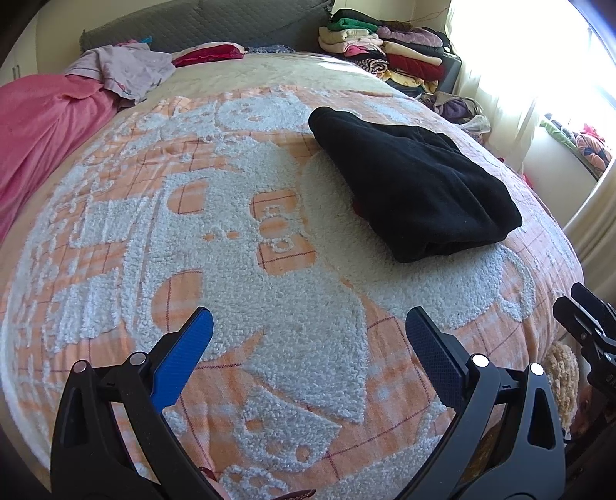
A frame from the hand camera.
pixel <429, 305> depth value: 0.170 m.
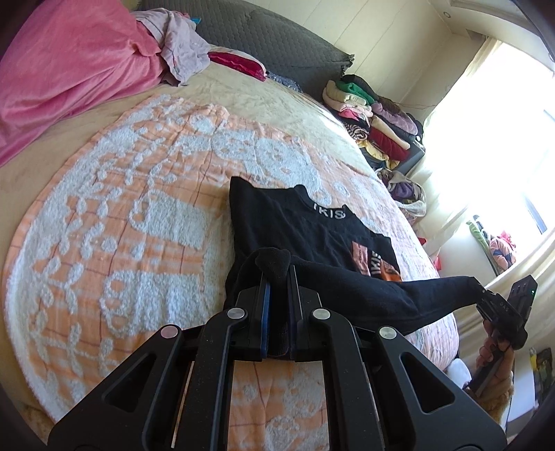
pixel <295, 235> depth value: 0.309 m.
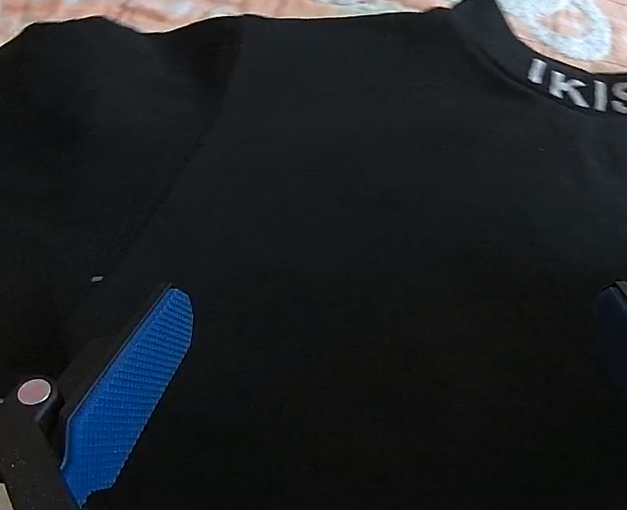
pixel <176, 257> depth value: 0.167 m.
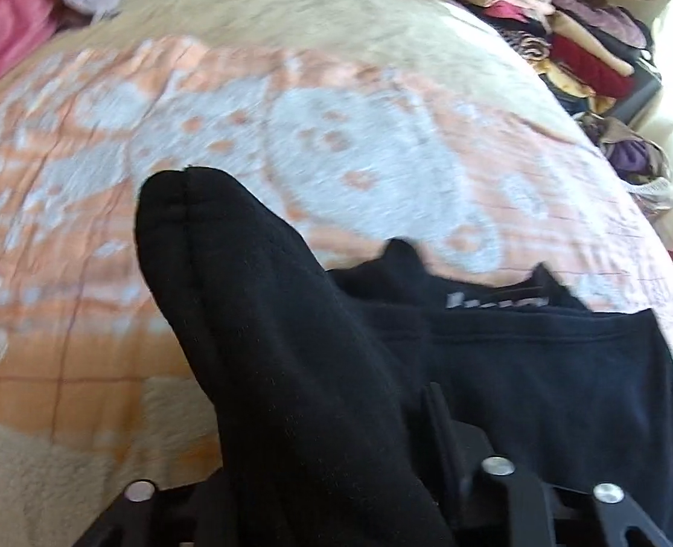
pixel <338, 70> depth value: 0.393 m.
